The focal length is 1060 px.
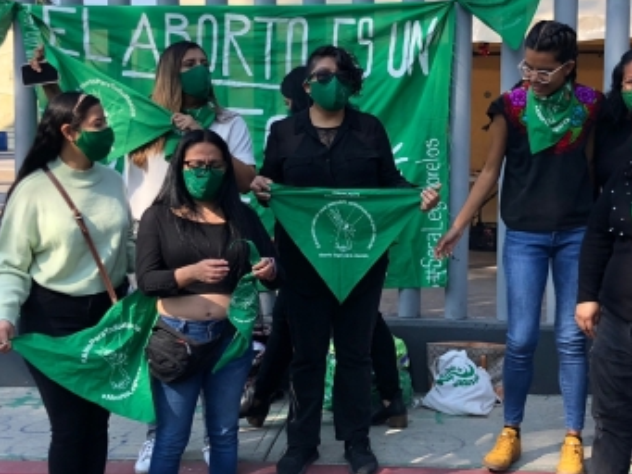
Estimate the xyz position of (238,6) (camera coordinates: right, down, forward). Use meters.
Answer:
(-0.44, -1.31, 6.02)

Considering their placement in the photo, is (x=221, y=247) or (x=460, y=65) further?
(x=460, y=65)

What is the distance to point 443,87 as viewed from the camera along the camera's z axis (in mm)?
5944

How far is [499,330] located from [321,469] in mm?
1656

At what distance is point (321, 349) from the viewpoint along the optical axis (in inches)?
189

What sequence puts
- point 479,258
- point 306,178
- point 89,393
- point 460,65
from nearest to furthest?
point 89,393 < point 306,178 < point 460,65 < point 479,258

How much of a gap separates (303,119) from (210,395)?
1.36 metres

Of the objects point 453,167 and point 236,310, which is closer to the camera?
point 236,310

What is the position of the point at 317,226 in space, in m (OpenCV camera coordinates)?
(0.01, -0.05, 4.83)

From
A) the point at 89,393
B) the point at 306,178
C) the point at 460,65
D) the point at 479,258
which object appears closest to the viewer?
the point at 89,393

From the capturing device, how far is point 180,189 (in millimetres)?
4030

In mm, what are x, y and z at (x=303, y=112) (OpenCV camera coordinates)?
(-59, -580, 4909)

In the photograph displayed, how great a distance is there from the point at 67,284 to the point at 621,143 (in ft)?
7.89

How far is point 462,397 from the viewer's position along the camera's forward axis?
5.74 meters

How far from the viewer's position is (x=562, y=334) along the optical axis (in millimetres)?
4653

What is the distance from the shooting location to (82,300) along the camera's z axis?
4150 millimetres

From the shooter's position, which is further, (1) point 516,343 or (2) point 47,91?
(2) point 47,91

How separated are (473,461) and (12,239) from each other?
2.34 m

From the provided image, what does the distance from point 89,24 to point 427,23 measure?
1927mm

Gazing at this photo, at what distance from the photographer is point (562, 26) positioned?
14.7ft

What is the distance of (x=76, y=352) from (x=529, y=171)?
6.80 ft

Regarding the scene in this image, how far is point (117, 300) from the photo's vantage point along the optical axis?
4183 millimetres

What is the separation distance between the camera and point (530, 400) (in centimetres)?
597
